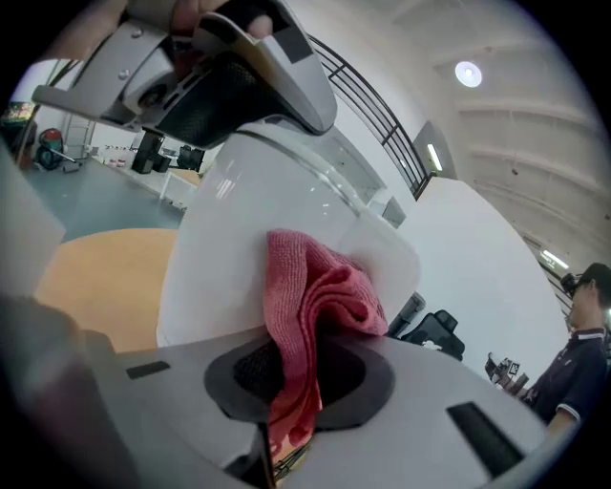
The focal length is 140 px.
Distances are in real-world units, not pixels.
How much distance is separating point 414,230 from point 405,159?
1611 mm

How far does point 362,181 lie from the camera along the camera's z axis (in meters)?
3.511

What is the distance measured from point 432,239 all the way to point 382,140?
2.131 meters

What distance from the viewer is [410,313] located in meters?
1.571

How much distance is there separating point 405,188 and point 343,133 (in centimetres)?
179.5

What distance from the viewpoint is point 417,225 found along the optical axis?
257.9 centimetres

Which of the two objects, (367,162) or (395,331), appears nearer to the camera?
(395,331)

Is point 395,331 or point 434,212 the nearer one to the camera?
point 395,331

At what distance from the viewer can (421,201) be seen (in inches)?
106.30

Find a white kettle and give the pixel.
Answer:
(247, 221)

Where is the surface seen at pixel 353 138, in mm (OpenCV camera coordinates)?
(853, -1856, 1953)

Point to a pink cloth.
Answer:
(315, 287)

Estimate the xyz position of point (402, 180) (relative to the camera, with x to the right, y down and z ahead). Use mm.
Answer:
(2093, -1454, 2489)

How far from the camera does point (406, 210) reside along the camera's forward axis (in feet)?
9.380

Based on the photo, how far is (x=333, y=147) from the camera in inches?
109.34

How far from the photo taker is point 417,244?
2.437 metres

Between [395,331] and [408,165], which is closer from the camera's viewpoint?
[395,331]

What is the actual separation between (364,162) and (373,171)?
0.242 metres

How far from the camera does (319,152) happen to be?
11.057 ft
